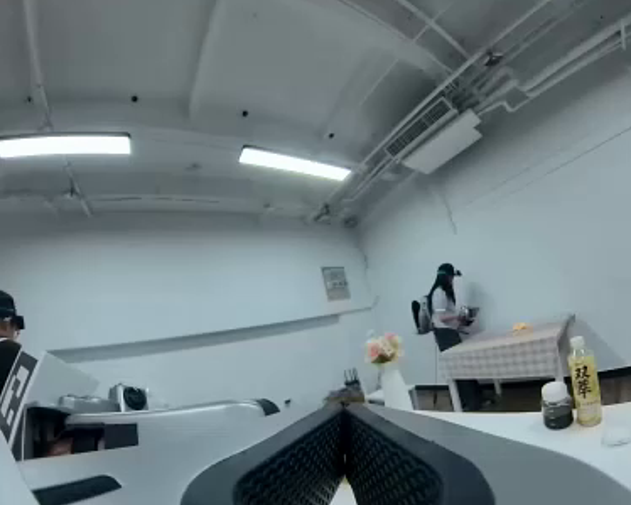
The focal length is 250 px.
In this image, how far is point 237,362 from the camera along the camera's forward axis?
2.88 metres

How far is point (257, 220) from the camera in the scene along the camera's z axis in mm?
3658

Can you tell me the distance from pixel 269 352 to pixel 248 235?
1575mm

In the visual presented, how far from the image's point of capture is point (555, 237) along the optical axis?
182.0 cm

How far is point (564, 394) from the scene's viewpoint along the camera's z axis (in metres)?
0.35

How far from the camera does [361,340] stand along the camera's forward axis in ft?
12.27

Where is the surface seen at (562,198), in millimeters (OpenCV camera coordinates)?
(2296, -575, 1763)

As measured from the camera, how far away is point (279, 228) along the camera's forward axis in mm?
3772

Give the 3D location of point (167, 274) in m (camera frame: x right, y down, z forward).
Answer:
(-1.749, 0.233, 2.855)

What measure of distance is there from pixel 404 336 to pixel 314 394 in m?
1.51

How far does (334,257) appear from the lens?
4042mm

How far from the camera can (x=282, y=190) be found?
3508 mm

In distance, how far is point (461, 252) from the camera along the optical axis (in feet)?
9.01

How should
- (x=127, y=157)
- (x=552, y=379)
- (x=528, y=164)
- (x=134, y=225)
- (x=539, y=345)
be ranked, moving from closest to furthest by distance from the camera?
(x=539, y=345)
(x=552, y=379)
(x=528, y=164)
(x=127, y=157)
(x=134, y=225)

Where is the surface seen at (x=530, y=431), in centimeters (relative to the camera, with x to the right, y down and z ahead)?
(50.4, 42.1, 39.4)

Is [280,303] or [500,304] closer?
[500,304]

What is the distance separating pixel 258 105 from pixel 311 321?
2.72 m

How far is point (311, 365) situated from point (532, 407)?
2.62m

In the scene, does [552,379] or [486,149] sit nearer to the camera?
[552,379]

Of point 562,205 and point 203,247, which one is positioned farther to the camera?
point 203,247

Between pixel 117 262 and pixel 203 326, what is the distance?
125.2 cm

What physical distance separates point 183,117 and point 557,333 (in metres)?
3.46

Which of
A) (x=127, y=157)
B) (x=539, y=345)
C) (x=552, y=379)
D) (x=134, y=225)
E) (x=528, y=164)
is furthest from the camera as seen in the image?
(x=134, y=225)
